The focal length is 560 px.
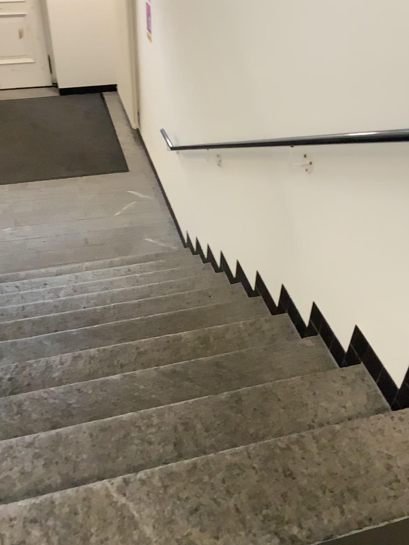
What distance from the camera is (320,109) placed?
80.1 inches

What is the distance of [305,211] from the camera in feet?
7.64

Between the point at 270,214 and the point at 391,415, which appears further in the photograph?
the point at 270,214

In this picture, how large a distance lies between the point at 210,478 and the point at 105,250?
129 inches

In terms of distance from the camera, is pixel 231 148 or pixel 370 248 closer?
pixel 370 248

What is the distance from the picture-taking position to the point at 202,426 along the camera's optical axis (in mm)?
1753

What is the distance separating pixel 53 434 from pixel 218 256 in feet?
7.11

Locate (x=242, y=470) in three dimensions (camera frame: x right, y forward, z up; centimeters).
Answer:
(10, 147, -53)

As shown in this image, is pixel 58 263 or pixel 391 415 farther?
pixel 58 263

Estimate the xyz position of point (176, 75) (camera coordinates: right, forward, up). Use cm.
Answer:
(-21, 426, 150)

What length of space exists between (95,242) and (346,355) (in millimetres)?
3063

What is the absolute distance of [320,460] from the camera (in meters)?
1.49

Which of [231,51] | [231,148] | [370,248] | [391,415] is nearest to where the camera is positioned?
[391,415]

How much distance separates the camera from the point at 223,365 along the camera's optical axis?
219 centimetres

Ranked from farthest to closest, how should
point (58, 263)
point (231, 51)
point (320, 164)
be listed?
1. point (58, 263)
2. point (231, 51)
3. point (320, 164)

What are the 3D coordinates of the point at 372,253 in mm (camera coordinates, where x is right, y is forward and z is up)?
(557, 1827, 63)

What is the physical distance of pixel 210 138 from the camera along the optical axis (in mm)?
3541

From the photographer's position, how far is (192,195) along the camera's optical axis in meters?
4.27

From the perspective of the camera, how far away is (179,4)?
3966 mm

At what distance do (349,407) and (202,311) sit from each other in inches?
49.2

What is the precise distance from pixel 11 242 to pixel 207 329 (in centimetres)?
276

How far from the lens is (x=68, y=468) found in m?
1.62

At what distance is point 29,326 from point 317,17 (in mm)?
1996
